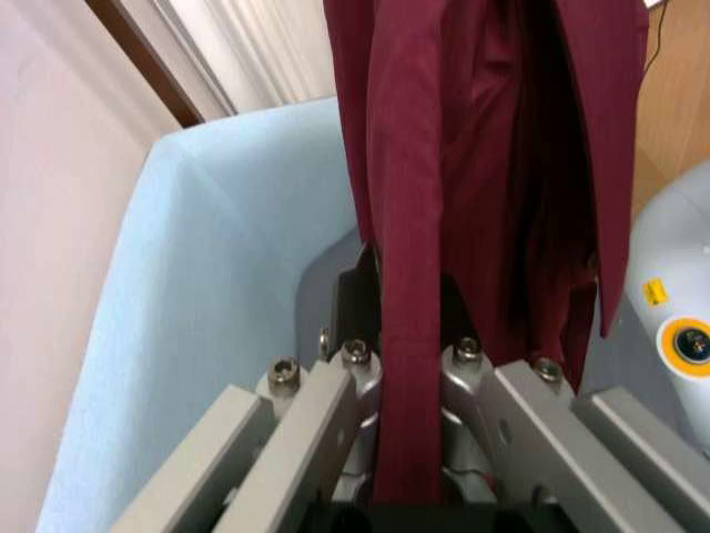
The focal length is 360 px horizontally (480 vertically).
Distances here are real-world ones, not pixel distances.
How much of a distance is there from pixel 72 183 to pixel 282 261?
415 millimetres

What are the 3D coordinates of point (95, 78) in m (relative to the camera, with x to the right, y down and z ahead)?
(-0.519, -0.287, 0.721)

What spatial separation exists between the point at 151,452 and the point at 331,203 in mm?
504

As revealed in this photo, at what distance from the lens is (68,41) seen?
685mm

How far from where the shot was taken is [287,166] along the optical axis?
28.79 inches

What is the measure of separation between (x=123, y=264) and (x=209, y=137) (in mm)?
251

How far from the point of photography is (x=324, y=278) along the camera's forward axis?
2.898ft

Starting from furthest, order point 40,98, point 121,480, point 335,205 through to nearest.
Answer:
point 335,205
point 40,98
point 121,480

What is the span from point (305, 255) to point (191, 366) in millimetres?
387

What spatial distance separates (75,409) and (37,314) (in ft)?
0.40

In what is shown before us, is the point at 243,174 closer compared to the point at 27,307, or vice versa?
the point at 27,307

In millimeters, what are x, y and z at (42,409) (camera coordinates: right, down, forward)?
(-406, 139, 467)

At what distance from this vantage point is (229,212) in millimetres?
740

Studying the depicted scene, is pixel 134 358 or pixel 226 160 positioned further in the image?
pixel 226 160

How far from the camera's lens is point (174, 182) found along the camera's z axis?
66.2 centimetres

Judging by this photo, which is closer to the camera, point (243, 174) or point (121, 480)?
point (121, 480)

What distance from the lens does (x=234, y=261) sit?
716 millimetres

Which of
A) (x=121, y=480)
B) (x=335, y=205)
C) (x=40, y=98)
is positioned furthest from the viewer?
(x=335, y=205)

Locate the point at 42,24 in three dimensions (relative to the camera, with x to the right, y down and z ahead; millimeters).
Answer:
(-557, -327, 643)

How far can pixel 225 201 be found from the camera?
737mm

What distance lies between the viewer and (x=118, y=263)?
579mm

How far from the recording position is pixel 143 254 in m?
0.58

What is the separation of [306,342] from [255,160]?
32.2cm
